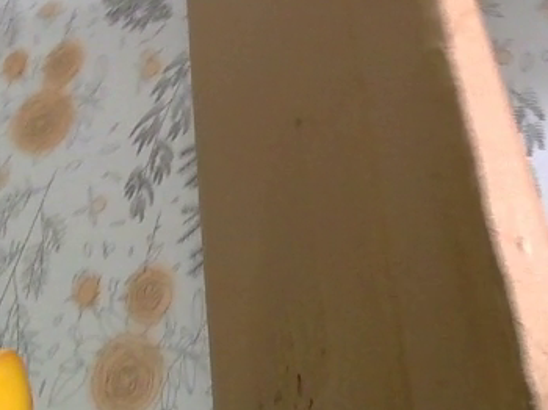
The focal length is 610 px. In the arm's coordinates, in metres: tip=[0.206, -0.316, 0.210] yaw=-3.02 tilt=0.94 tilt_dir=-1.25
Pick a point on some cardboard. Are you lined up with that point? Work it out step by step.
Cardboard: at (395, 329)
Spot straight below the gripper: (390, 400)
Gap right in the picture: about 0.003 m
Gap up in the picture: about 0.015 m
Picture right, in the arm's axes = (cos(yaw), sin(yaw)) = (cos(-3.02), sin(-3.02)) = (-0.993, -0.121)
Picture up, in the arm's axes = (-sin(yaw), cos(yaw)) = (0.121, -0.993)
Move = gap right * picture right + gap up * picture up = 0.003 * (-0.993, -0.121) + 0.015 * (0.121, -0.993) = (-0.001, -0.015) m
Goal = tip + move = (0.206, -0.316) + (-0.001, -0.015) = (0.205, -0.331) m
Length of the move = sqrt((-0.001)^2 + (-0.015)^2) = 0.015 m
Lined up (within 0.02 m)? 0.015 < 0.02, so yes
